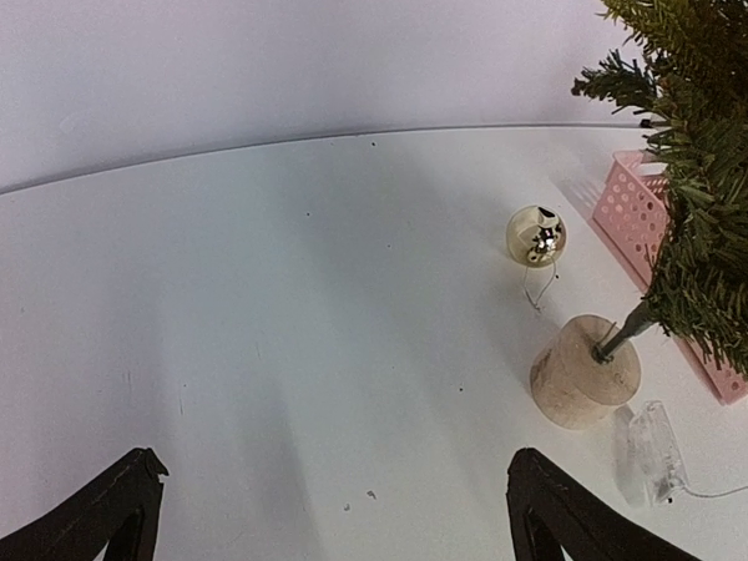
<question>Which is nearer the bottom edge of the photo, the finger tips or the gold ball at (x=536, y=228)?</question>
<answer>the finger tips</answer>
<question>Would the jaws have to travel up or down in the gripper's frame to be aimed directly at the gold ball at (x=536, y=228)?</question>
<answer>down</answer>
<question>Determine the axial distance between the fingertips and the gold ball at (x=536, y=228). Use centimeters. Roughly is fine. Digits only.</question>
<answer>26</answer>
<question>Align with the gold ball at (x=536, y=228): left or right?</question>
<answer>right</answer>
